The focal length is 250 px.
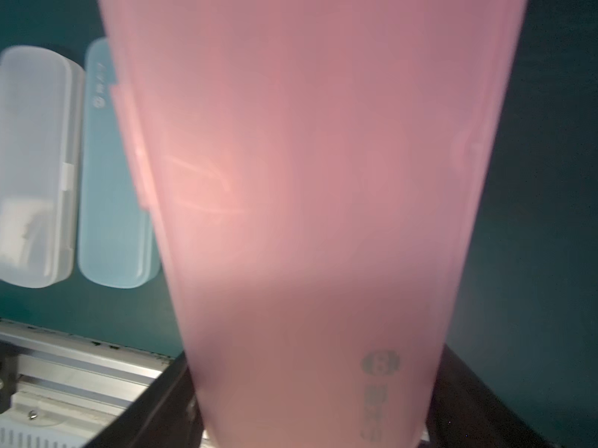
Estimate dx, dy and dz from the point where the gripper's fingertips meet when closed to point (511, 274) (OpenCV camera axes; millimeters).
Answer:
(189, -5, 127)

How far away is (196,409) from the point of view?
0.269 ft

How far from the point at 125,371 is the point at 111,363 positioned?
18mm

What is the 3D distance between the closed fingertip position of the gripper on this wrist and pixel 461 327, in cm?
20.5

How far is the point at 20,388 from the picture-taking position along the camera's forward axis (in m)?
0.293

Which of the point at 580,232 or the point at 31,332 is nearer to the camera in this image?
the point at 580,232

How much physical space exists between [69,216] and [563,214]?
0.468 metres

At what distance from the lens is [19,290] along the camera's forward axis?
0.283m

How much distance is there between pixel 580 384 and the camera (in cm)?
22.5

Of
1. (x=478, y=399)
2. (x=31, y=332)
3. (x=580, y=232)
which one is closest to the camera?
(x=478, y=399)

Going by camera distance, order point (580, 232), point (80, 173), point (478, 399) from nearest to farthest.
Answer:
point (478, 399)
point (580, 232)
point (80, 173)

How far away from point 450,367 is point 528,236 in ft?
0.710

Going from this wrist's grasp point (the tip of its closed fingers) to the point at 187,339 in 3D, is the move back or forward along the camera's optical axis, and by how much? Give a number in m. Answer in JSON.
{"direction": "back", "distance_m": 0.028}

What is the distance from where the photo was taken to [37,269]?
26.5 centimetres

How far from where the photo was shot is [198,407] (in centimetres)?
8.3

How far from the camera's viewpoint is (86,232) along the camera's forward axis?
258 millimetres

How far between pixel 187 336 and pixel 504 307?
27.2 centimetres

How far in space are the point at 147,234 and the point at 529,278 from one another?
358 mm

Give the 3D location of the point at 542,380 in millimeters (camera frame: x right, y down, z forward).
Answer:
(221, 132, 228)

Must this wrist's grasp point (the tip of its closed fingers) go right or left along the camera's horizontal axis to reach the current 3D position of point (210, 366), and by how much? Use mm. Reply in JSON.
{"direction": "left", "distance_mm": 26}

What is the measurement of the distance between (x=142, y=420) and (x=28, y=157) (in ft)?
1.023

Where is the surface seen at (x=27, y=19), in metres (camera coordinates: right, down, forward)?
(-0.278, -0.195, 0.255)

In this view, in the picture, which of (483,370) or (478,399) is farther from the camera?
(483,370)

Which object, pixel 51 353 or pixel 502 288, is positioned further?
pixel 51 353

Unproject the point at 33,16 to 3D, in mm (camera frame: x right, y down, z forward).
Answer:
(-272, -198, 254)

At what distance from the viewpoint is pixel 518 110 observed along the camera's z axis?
21.3 centimetres

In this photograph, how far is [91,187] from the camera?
252 millimetres
